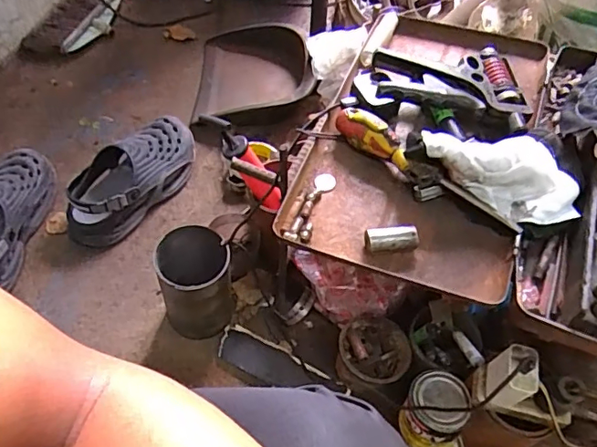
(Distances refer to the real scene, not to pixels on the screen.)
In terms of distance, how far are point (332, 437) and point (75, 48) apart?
1.123 m

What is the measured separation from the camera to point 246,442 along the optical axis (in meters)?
0.249

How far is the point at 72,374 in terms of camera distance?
0.248 m

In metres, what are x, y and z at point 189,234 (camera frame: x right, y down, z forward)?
(-0.146, 0.015, 0.700)

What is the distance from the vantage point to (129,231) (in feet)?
2.865

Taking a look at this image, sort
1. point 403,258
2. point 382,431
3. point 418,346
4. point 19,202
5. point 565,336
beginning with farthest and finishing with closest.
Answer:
point 19,202, point 418,346, point 403,258, point 565,336, point 382,431

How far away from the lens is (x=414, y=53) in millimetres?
625

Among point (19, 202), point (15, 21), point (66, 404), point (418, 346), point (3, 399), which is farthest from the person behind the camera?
point (15, 21)

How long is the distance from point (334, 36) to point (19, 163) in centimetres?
57.2

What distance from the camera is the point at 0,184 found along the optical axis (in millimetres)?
827

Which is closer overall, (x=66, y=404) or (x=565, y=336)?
(x=66, y=404)

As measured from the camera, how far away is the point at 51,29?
1.150 m

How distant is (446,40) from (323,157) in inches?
9.23

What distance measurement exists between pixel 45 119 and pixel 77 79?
0.112m

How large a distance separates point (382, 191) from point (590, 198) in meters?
0.180

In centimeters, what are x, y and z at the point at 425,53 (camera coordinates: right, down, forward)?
(15.2, -20.3, 62.2)

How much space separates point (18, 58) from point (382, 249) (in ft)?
3.305

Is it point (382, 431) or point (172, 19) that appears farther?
point (172, 19)

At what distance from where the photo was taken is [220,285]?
672 millimetres

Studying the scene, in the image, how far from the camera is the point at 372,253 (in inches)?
18.02

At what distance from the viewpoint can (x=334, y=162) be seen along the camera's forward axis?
1.733 ft

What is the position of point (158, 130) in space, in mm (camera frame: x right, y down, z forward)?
(-247, -164, 923)

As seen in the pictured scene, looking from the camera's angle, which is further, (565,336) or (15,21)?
(15,21)
